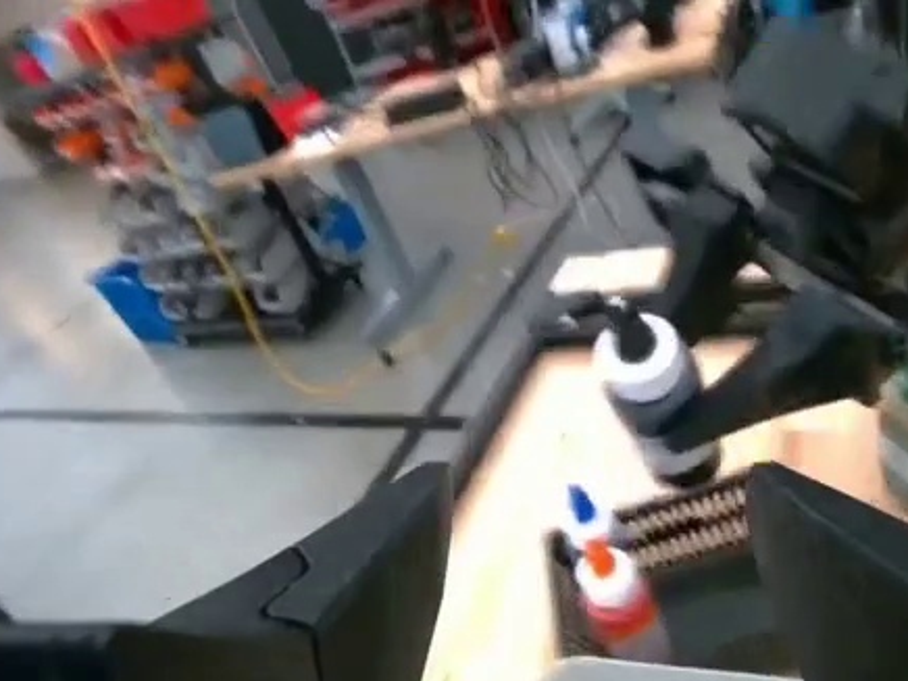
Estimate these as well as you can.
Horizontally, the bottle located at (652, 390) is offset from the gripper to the right.
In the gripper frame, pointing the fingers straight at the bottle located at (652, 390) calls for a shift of 2.9 centimeters right and 3.2 centimeters down.
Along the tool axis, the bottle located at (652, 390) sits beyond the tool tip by 13.2 centimeters.
